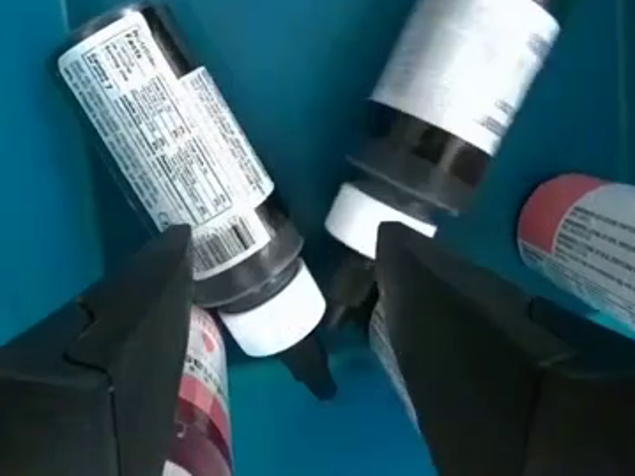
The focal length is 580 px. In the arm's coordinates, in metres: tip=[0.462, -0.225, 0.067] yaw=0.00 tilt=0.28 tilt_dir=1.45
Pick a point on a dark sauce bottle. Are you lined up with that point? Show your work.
Dark sauce bottle: pixel (193, 183)
Where the gripper would land: (276, 218)
Error right in the image ≈ -0.021 m
Error up in the image ≈ 0.010 m
Image right, in the arm's axes = (cos(yaw), sin(yaw)) = (cos(0.00), sin(0.00)) = (1.000, 0.000)
Image up, in the arm's axes = (-sin(yaw), cos(yaw)) = (0.000, 1.000)
Move = error right * image right + error up * image up = -0.021 * (1.000, 0.000) + 0.010 * (0.000, 1.000) = (-0.021, 0.010) m
Target = tip + move = (0.462, -0.225) + (-0.021, 0.010) = (0.441, -0.215) m
Distance to move = sqrt((-0.021)^2 + 0.010^2) = 0.023 m
Lined up (within 0.02 m)? 0.023 >= 0.02, so no
